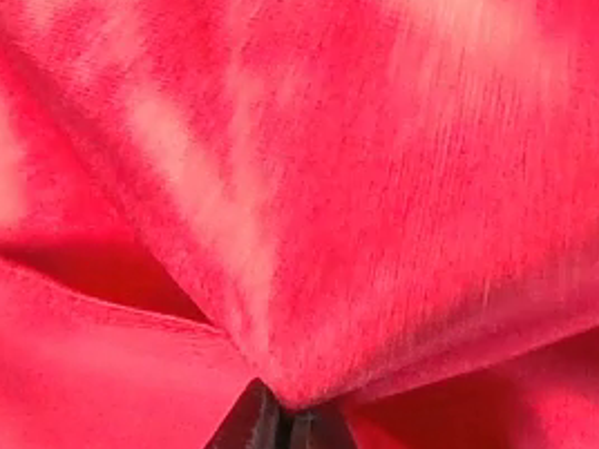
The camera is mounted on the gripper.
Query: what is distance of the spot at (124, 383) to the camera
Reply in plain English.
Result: 200 millimeters or so.
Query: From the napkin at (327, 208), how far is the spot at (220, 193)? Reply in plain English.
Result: The distance is about 18 millimeters.
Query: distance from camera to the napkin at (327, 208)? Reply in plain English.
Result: I'd estimate 136 millimeters.
